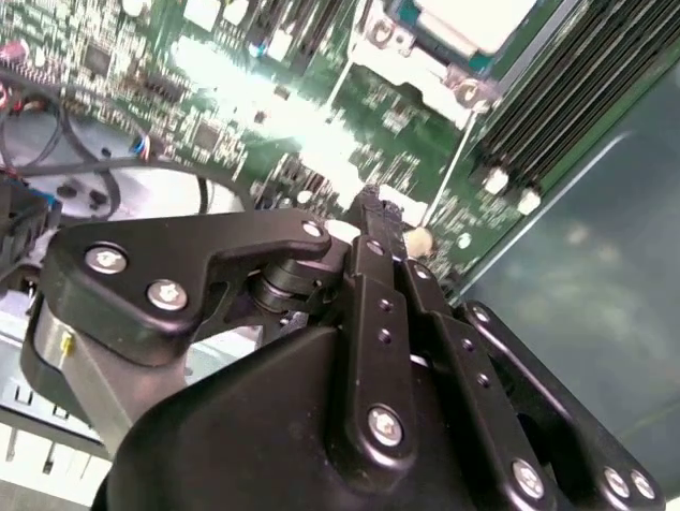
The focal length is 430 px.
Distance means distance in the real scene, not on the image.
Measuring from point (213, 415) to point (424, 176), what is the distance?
0.181m

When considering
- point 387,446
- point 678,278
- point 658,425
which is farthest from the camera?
point 658,425

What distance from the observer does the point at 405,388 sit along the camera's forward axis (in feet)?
0.238

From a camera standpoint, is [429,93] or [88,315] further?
[429,93]

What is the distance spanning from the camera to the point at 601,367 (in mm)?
265

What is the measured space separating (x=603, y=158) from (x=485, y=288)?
0.279 ft

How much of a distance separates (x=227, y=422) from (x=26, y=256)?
20.4 centimetres

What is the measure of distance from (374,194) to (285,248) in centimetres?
7.2

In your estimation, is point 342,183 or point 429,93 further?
point 342,183

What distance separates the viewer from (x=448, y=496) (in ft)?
0.217

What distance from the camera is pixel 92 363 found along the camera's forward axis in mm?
66

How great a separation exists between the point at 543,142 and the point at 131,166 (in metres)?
0.202

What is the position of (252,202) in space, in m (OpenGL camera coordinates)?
(-0.044, 0.027, -0.214)

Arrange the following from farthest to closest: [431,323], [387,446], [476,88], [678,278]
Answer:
[678,278], [476,88], [431,323], [387,446]

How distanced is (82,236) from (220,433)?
42 mm

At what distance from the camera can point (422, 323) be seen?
0.104 m

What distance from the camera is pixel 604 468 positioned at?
82 millimetres

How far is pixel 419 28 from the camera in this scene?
6.91 inches

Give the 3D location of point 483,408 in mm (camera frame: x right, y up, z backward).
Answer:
(26, -27, -76)

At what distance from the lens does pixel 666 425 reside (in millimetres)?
297

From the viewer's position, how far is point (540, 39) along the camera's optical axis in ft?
0.584

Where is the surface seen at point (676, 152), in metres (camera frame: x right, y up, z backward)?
(0.130, 0.040, -0.163)

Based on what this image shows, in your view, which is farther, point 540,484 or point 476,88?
point 476,88
